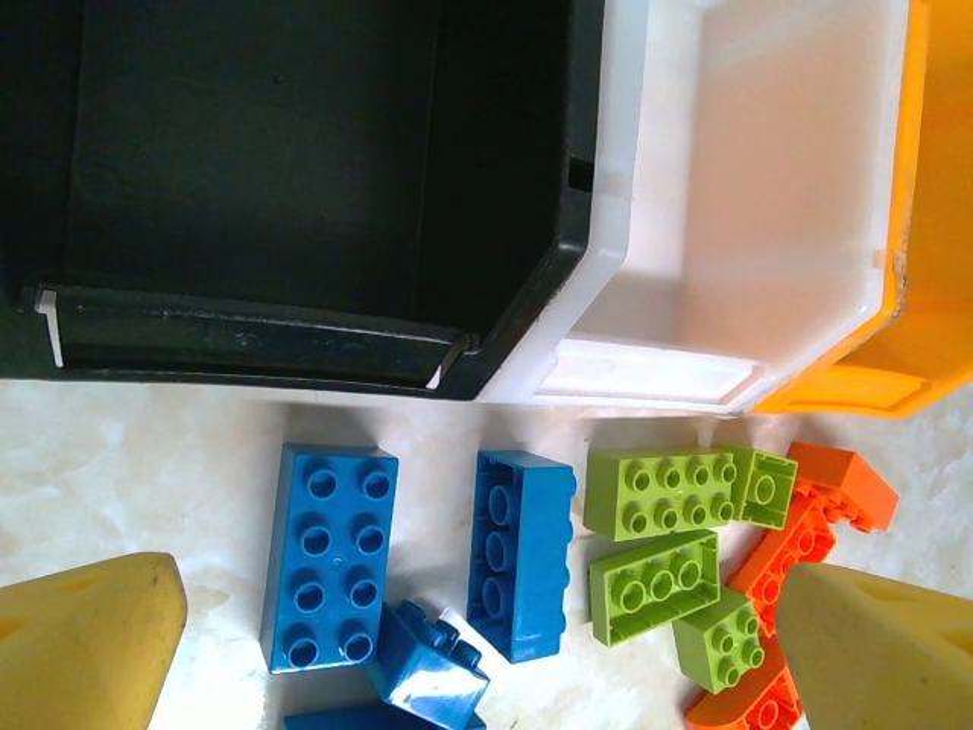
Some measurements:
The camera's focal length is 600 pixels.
Which one are the fingertips closer to: the blue brick seen at (x=525, y=490) or the white container seen at (x=741, y=216)? Tell me briefly.
The blue brick is the nearer one.
Relative distance to fingertips: is the black container seen at (x=309, y=193) or the blue lego seen at (x=336, y=493) closer? Tell me briefly.
The blue lego — that one's closer.
